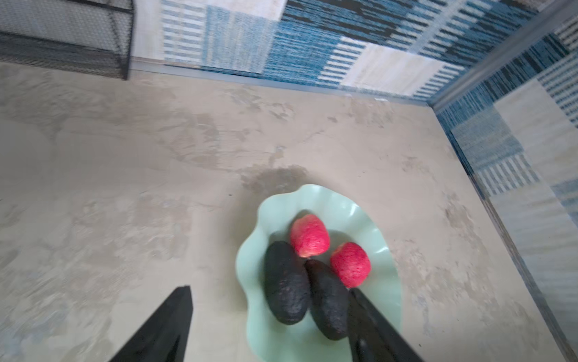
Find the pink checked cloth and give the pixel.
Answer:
can't see any pink checked cloth
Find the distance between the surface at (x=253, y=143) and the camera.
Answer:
approx. 40.8 cm
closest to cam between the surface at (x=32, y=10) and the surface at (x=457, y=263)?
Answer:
the surface at (x=32, y=10)
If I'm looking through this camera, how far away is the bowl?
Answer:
approx. 34.9 cm
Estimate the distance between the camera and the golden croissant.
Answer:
not in view
